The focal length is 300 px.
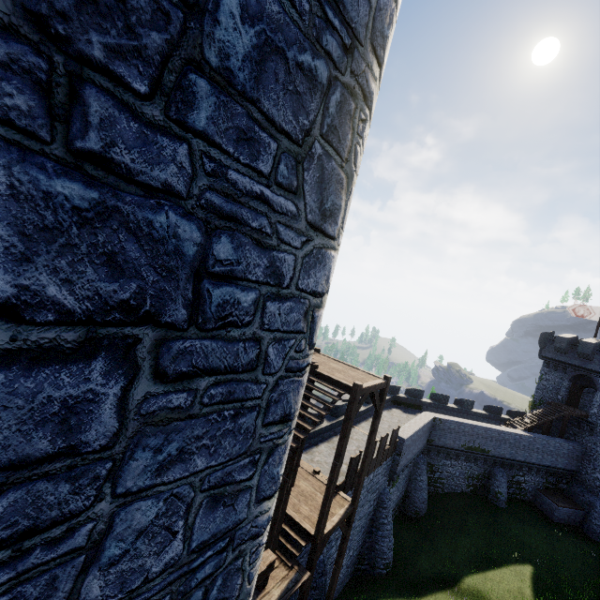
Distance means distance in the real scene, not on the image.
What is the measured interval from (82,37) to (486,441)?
117ft

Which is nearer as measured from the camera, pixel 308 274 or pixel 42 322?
pixel 42 322

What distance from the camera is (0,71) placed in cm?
121

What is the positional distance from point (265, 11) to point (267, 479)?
417 centimetres

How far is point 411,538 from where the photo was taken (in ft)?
77.9

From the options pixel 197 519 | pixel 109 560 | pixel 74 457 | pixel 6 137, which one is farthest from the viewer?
pixel 197 519

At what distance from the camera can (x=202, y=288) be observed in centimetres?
215

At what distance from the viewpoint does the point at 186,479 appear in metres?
2.42

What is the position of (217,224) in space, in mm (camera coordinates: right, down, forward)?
(-589, -536, 2129)

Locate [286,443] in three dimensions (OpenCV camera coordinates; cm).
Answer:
(-16, 167, 348)

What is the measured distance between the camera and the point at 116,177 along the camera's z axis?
1599 millimetres

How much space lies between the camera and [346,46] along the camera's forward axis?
277 cm

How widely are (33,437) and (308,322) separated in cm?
232

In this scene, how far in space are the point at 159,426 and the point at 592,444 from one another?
42010 millimetres

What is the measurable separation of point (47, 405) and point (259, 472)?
2.23 meters

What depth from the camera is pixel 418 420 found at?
25297mm

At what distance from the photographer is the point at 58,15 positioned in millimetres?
1301

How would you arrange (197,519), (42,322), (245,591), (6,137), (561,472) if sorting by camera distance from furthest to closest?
1. (561,472)
2. (245,591)
3. (197,519)
4. (42,322)
5. (6,137)

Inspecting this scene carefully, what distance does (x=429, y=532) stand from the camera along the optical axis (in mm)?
24562

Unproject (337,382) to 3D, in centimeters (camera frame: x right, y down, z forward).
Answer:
(143, 312, 1128)

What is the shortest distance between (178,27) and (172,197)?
2.98 ft

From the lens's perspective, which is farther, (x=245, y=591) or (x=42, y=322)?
(x=245, y=591)

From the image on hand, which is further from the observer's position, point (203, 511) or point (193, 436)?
point (203, 511)
